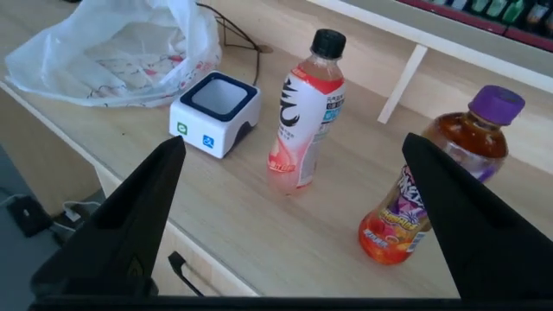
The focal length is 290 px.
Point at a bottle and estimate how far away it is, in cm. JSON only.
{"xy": [312, 96], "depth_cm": 27.0}
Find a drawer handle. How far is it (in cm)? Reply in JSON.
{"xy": [177, 262], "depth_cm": 37.7}
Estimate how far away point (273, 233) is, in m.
0.344
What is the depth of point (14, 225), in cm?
129.0
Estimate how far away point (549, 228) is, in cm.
42.7
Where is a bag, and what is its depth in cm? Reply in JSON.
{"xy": [133, 48], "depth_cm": 59.8}
